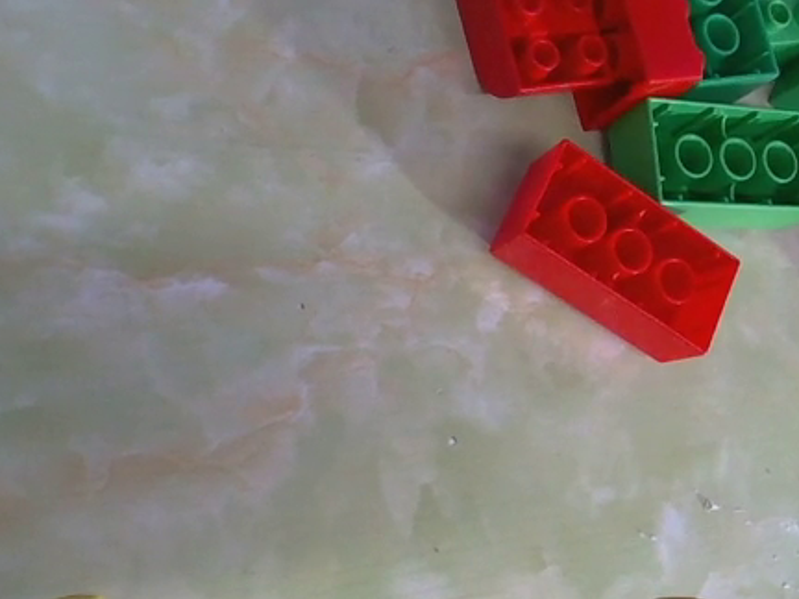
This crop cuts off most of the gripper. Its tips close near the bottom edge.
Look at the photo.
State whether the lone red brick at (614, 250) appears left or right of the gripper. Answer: right
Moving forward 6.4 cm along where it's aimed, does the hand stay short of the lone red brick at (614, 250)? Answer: yes
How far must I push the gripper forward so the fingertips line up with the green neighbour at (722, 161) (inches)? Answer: roughly 5.7 in
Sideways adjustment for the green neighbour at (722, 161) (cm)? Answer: 9.9 cm right
